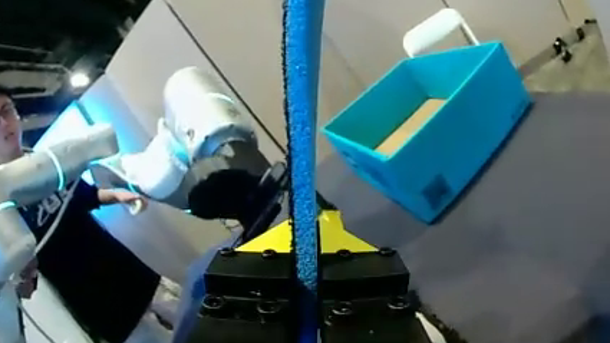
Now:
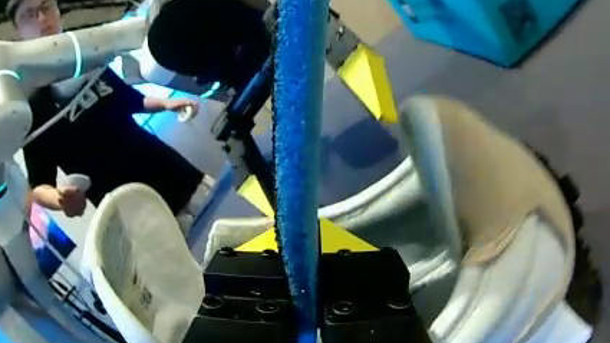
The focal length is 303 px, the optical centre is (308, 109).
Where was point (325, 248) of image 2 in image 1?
on the gripper
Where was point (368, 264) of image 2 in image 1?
on the gripper
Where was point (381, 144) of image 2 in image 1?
hidden
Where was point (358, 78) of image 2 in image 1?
hidden
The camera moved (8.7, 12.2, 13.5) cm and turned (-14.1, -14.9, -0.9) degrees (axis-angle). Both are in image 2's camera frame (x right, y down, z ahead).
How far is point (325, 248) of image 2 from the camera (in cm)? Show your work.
Same point in image 1: it moves with the camera, so can't triangulate
Depth by eye ~ 9.1 cm
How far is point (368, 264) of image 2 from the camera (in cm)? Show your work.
Same point in image 1: it moves with the camera, so can't triangulate
Depth by eye ~ 7.9 cm
